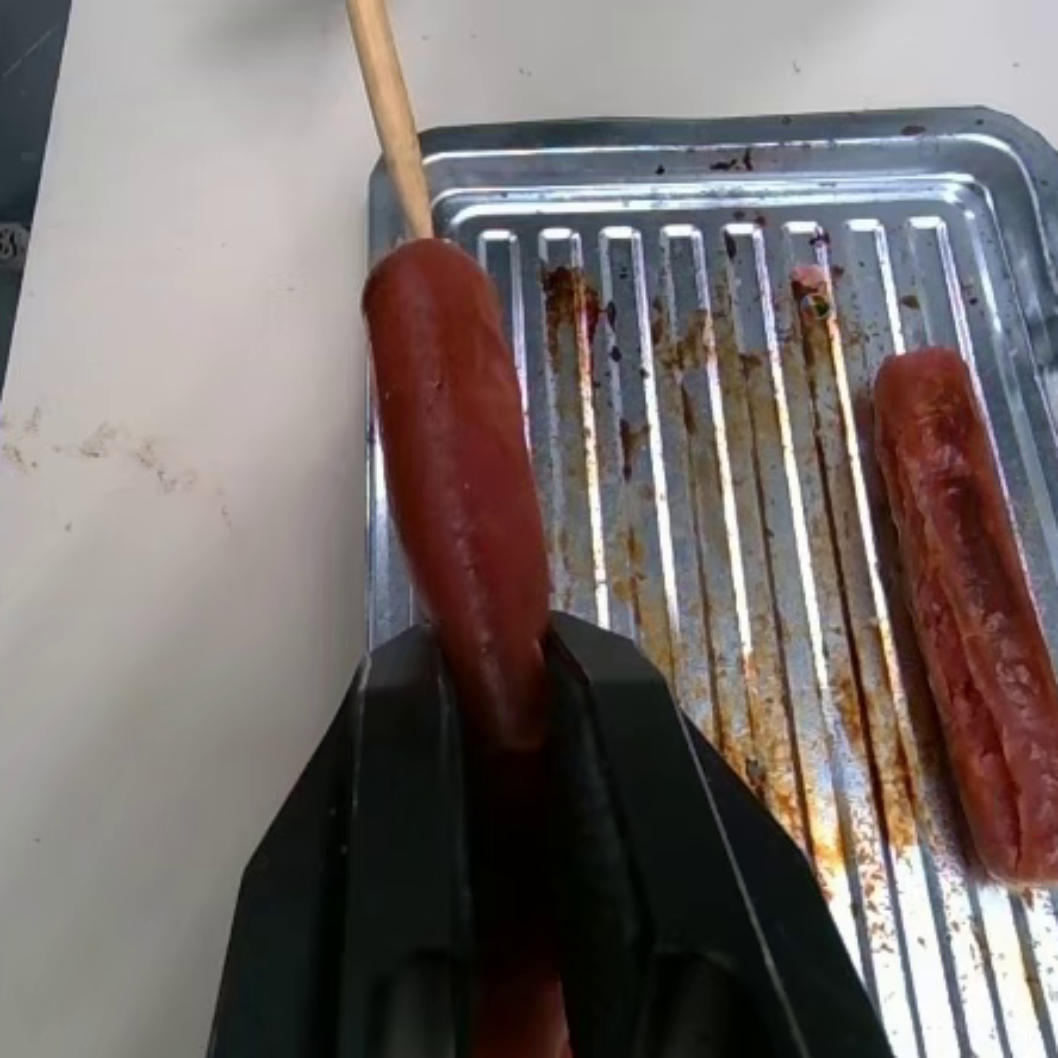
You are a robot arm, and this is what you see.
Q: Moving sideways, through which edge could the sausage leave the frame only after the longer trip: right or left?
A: left
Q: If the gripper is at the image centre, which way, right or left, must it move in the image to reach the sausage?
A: right
